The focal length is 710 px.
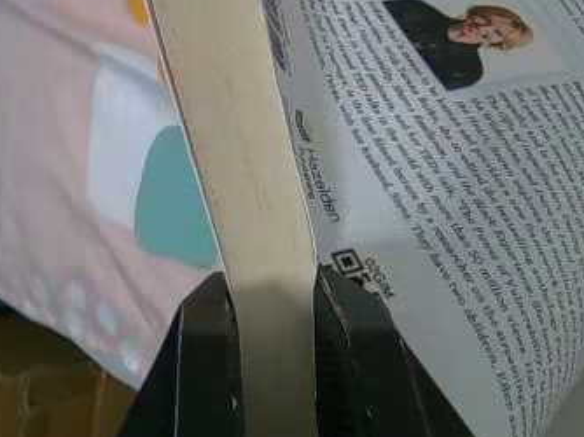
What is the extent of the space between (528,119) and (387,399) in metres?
0.10

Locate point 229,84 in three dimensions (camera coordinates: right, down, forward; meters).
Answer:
(-0.009, -0.020, 0.104)

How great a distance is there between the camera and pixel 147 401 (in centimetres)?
7.6

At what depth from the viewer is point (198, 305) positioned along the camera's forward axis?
0.296ft

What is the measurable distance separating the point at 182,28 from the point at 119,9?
0.17 metres

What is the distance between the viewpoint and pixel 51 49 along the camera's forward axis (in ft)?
0.96

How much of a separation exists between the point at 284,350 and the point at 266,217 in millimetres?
19

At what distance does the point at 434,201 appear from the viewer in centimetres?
13.9

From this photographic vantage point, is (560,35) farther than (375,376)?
Yes

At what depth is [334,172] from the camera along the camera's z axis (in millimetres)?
132

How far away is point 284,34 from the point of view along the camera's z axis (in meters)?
0.13

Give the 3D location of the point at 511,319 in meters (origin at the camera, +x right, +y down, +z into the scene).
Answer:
(0.040, 0.019, 0.138)

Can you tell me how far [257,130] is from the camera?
105 mm

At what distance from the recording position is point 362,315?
9.0 cm

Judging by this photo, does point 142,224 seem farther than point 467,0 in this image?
Yes

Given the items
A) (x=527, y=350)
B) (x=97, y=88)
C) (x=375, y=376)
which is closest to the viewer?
(x=375, y=376)

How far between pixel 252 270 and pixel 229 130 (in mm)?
21

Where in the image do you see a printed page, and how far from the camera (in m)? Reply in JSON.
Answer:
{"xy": [492, 140], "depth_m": 0.152}
